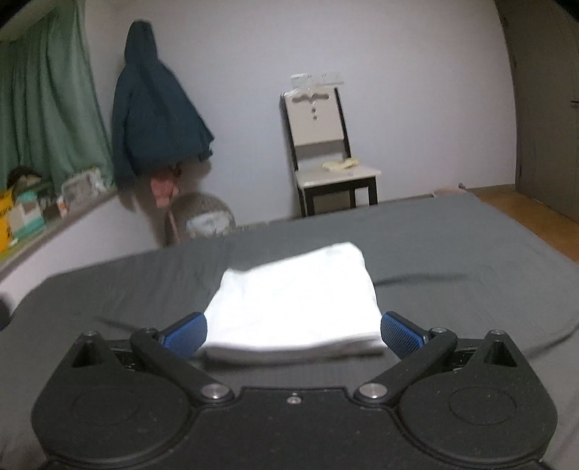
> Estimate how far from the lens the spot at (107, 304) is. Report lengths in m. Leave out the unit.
0.46
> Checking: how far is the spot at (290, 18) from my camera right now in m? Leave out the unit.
1.29
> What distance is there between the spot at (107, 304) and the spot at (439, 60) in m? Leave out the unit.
2.43
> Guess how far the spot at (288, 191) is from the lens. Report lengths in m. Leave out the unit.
1.81
